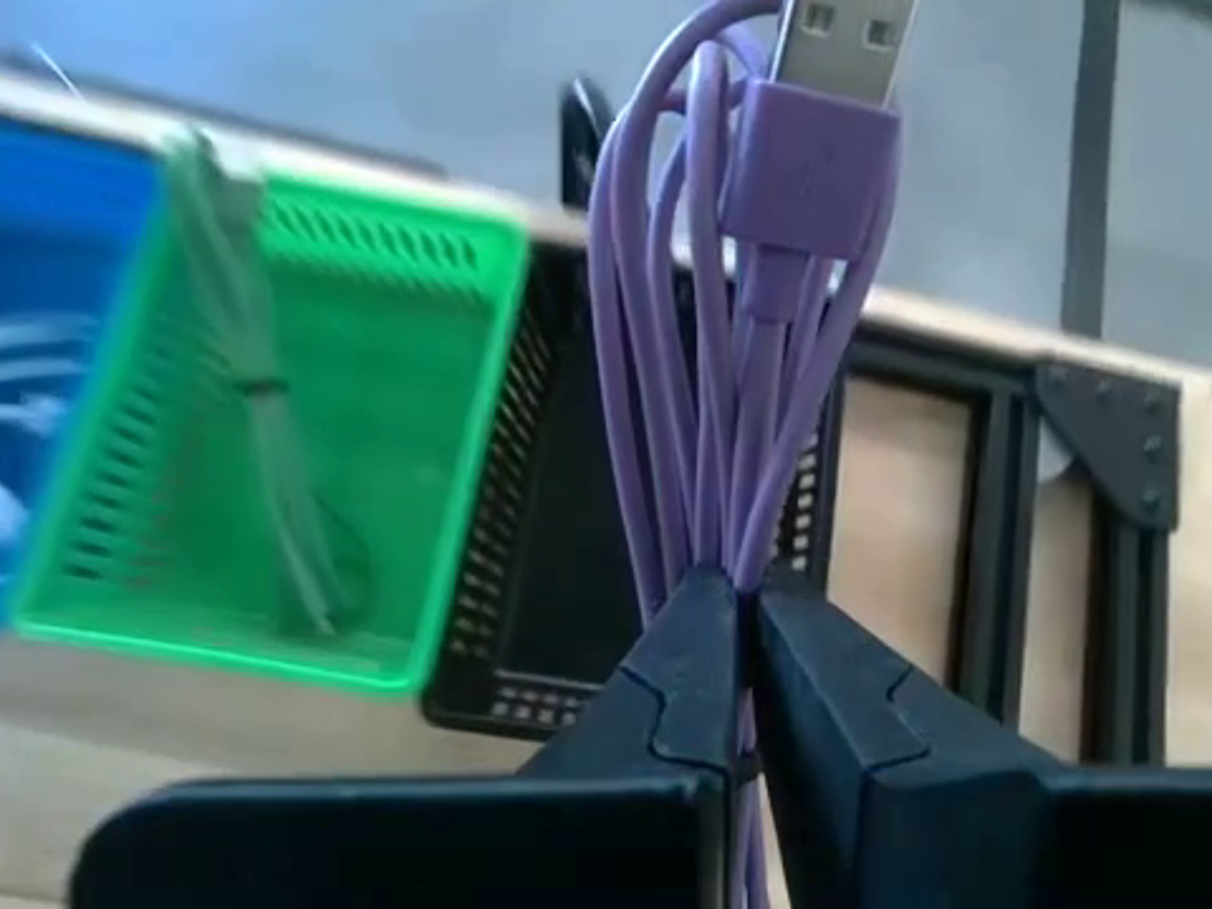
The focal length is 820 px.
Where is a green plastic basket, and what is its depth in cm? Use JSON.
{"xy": [155, 571], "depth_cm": 26.9}
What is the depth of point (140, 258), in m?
0.25
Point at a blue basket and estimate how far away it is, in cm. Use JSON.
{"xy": [8, 205], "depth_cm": 28.3}
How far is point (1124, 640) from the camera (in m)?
0.30
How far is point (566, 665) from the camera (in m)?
0.28
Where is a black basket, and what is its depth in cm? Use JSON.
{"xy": [541, 632], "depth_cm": 27.8}
